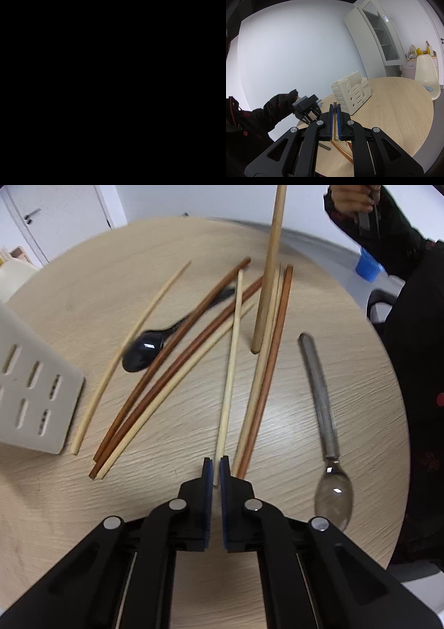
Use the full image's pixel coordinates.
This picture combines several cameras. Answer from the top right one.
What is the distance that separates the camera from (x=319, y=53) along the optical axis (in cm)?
108.8

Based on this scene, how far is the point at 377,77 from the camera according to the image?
1246mm

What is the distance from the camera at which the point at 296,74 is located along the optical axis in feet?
3.134

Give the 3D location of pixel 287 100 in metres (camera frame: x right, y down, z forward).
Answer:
(-0.220, 0.062, 0.338)

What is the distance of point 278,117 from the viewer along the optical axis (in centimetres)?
33.9

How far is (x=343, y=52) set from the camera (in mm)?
1271

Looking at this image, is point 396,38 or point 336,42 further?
point 336,42

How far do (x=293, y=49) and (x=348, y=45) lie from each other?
91.1 centimetres

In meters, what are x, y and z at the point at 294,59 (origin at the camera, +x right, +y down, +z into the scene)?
(-0.517, -0.342, 0.936)

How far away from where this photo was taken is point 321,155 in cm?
20.6

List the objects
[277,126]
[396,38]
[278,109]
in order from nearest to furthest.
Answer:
[278,109]
[396,38]
[277,126]

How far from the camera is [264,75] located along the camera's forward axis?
75.1cm

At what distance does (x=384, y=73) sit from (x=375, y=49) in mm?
389

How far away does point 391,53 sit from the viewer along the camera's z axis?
88.1 cm

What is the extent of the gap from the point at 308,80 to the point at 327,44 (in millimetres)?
619

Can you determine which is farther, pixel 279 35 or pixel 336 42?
pixel 336 42

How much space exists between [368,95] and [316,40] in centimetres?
105.4
